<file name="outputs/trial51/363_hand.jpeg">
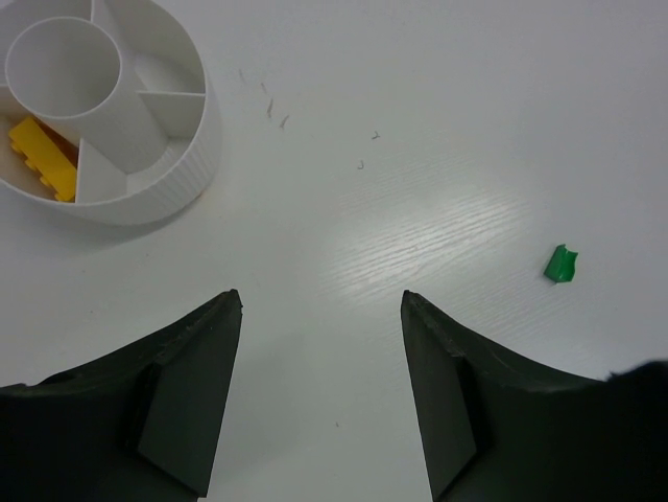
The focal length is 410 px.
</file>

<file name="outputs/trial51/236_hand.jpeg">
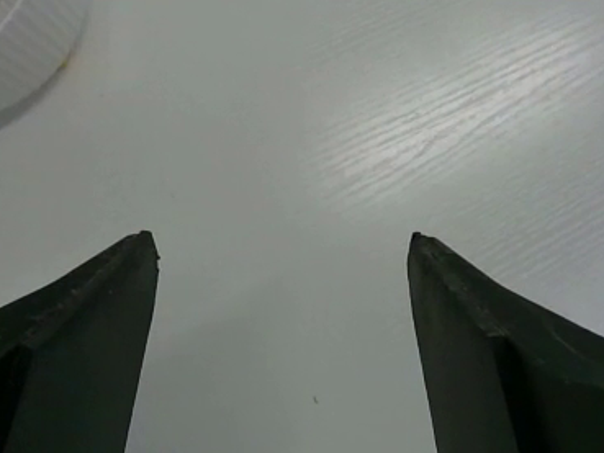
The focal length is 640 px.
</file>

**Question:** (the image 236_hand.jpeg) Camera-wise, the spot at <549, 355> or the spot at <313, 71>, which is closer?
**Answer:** the spot at <549, 355>

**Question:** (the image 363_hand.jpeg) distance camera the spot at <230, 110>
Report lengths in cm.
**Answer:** around 35.7cm

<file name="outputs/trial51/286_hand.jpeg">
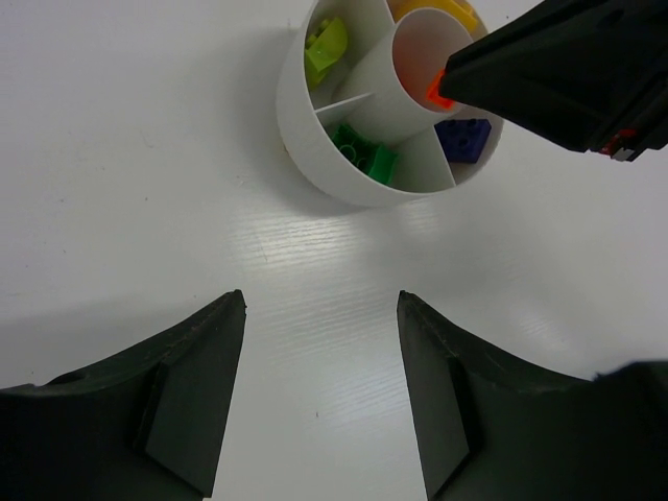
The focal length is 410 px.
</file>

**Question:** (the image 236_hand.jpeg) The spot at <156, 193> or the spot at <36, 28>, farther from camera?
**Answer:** the spot at <156, 193>

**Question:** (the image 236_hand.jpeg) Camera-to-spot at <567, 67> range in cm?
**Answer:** around 35.0cm

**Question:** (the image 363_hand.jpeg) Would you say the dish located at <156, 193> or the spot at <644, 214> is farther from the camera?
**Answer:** the spot at <644, 214>

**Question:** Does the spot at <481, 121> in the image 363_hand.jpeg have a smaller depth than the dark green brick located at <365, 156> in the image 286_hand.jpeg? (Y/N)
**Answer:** N

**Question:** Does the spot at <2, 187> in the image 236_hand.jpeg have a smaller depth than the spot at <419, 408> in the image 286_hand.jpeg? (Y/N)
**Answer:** N

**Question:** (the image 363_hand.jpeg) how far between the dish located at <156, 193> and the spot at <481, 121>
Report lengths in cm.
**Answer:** around 29.1cm

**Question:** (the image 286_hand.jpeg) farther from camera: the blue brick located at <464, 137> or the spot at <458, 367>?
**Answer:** the blue brick located at <464, 137>

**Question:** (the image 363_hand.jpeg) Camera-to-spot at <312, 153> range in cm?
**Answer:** around 35.9cm

